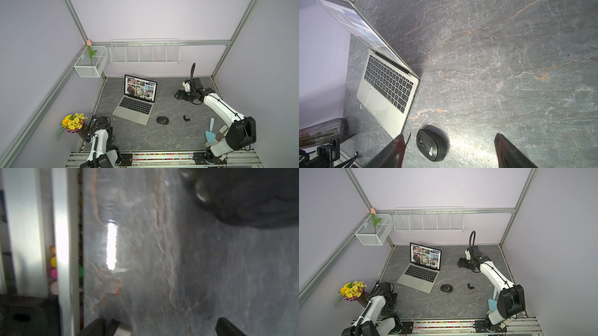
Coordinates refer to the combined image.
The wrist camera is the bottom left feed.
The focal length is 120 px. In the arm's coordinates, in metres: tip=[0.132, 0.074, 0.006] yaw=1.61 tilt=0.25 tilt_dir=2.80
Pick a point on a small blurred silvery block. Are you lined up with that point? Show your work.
Small blurred silvery block: at (123, 333)
Spot straight below the gripper: (157, 321)
Gap right in the picture ≈ -0.029 m
Gap up in the picture ≈ -0.009 m
Picture right, in the arm's axes = (cos(yaw), sin(yaw)) = (cos(1.61), sin(1.61)) = (-0.039, 0.999)
Picture up, in the arm's axes = (-sin(yaw), cos(yaw)) = (-0.999, -0.039)
Move = gap right × picture right + gap up × picture up = -0.029 × (-0.039, 0.999) + (-0.009) × (-0.999, -0.039) = (0.010, -0.029) m
Goal = tip + move = (0.132, 0.074) + (0.010, -0.029) = (0.142, 0.045) m
Distance to move = √(0.010² + (-0.029)²) = 0.031 m
Lined up (within 0.02 m)? 0.031 ≥ 0.02, so no
